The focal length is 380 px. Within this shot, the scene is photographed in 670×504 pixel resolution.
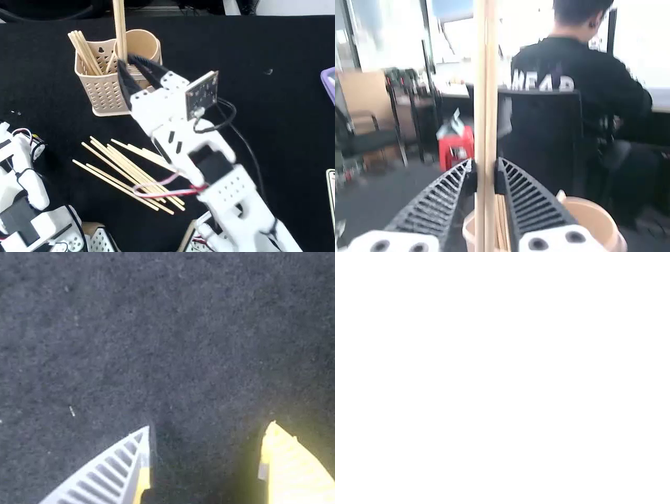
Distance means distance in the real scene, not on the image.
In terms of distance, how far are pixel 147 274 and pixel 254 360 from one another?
1.66 inches

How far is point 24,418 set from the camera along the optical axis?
118 millimetres

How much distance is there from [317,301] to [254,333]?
22 millimetres

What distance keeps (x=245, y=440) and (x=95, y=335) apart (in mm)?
58

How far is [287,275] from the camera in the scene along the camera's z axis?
0.379 ft

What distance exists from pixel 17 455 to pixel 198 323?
0.069 m

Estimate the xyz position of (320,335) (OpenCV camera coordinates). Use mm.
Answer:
(49, -14, 120)

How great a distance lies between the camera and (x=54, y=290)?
4.38 inches

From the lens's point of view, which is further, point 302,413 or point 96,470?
point 302,413

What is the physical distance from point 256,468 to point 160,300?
2.49 inches

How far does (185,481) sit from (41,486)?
45mm

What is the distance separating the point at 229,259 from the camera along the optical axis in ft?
0.371

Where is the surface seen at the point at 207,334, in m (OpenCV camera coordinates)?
(0.012, -0.013, 0.117)

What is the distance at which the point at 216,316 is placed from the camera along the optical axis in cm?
11.6

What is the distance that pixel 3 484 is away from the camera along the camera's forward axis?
0.121 m

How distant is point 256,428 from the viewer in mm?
124

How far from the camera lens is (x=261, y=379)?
0.397ft

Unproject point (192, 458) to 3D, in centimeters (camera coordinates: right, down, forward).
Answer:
(0.8, 2.6, 12.4)

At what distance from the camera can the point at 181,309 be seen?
4.52 inches
